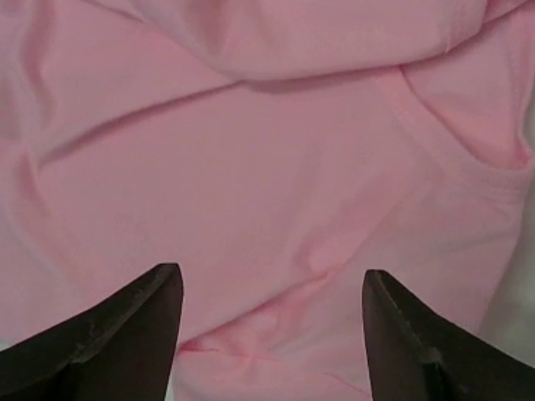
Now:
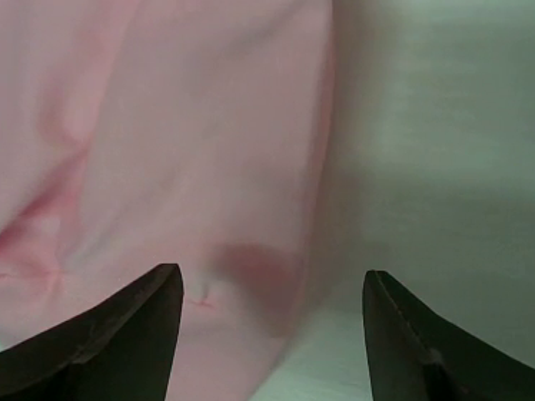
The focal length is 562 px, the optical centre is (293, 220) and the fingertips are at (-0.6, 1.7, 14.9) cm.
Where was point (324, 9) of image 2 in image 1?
[515, 239]
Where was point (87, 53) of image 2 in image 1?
[338, 224]
